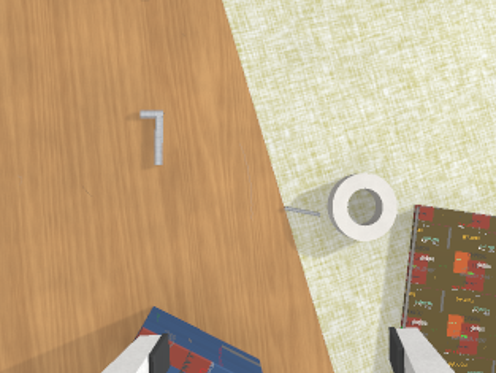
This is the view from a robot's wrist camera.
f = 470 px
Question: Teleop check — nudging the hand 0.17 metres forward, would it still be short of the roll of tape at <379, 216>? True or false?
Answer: true

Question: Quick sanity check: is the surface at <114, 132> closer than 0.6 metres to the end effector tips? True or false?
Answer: true

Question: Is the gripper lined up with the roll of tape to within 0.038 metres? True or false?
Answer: false

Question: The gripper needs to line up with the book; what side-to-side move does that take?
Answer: right 0.165 metres

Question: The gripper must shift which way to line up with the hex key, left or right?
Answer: left

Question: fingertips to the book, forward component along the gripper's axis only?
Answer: ~0.271 metres

